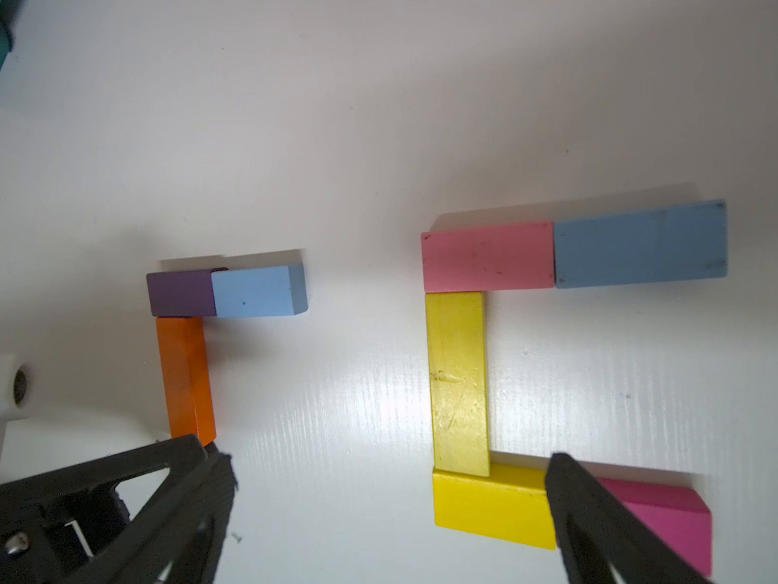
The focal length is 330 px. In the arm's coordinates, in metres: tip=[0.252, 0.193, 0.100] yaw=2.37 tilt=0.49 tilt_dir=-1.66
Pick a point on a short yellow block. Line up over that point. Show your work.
Short yellow block: pixel (489, 503)
Going straight down, the gripper lands at: (434, 381)
Offset right in the picture: about 0.029 m
Offset up in the picture: about -0.057 m
Picture right, in the arm's axes = (cos(yaw), sin(yaw)) = (cos(2.37), sin(2.37)) = (-0.717, 0.697)
Picture up, in the arm's axes = (-sin(yaw), cos(yaw)) = (-0.697, -0.717)
Move = offset right * picture right + offset up * picture up = 0.029 * (-0.717, 0.697) + (-0.057) * (-0.697, -0.717) = (0.019, 0.061) m
Goal = tip + move = (0.252, 0.193) + (0.019, 0.061) = (0.271, 0.254) m
Length of the move = sqrt(0.019^2 + 0.061^2) = 0.064 m
Lined up already (within 0.02 m)? 0.064 >= 0.02, so no
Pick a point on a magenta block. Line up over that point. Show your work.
Magenta block: pixel (663, 513)
Going straight down, the gripper lands at: (434, 381)
Offset right in the picture: about 0.103 m
Offset up in the picture: about -0.045 m
Picture right, in the arm's axes = (cos(yaw), sin(yaw)) = (cos(2.37), sin(2.37)) = (-0.717, 0.697)
Picture up, in the arm's axes = (-sin(yaw), cos(yaw)) = (-0.697, -0.717)
Move = offset right * picture right + offset up * picture up = 0.103 * (-0.717, 0.697) + (-0.045) * (-0.697, -0.717) = (-0.042, 0.104) m
Goal = tip + move = (0.252, 0.193) + (-0.042, 0.104) = (0.210, 0.297) m
Length of the move = sqrt((-0.042)^2 + 0.104^2) = 0.112 m
Lined up already (within 0.02 m)? 0.112 >= 0.02, so no
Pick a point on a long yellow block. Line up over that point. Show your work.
Long yellow block: pixel (457, 381)
Going straight down, the gripper lands at: (434, 381)
Offset right in the picture: about 0.011 m
Offset up in the picture: about 0.001 m
Picture right, in the arm's axes = (cos(yaw), sin(yaw)) = (cos(2.37), sin(2.37)) = (-0.717, 0.697)
Picture up, in the arm's axes = (-sin(yaw), cos(yaw)) = (-0.697, -0.717)
Move = offset right * picture right + offset up * picture up = 0.011 * (-0.717, 0.697) + 0.001 * (-0.697, -0.717) = (-0.009, 0.007) m
Goal = tip + move = (0.252, 0.193) + (-0.009, 0.007) = (0.243, 0.200) m
Length of the move = sqrt((-0.009)^2 + 0.007^2) = 0.011 m
Lined up already (within 0.02 m)? 0.011 < 0.02, so yes
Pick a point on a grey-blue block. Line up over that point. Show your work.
Grey-blue block: pixel (641, 243)
Going straight down, the gripper lands at: (434, 381)
Offset right in the picture: about 0.084 m
Offset up in the picture: about 0.065 m
Picture right, in the arm's axes = (cos(yaw), sin(yaw)) = (cos(2.37), sin(2.37)) = (-0.717, 0.697)
Picture up, in the arm's axes = (-sin(yaw), cos(yaw)) = (-0.697, -0.717)
Move = offset right * picture right + offset up * picture up = 0.084 * (-0.717, 0.697) + 0.065 * (-0.697, -0.717) = (-0.106, 0.012) m
Goal = tip + move = (0.252, 0.193) + (-0.106, 0.012) = (0.146, 0.205) m
Length of the move = sqrt((-0.106)^2 + 0.012^2) = 0.107 m
Lined up already (within 0.02 m)? 0.107 >= 0.02, so no
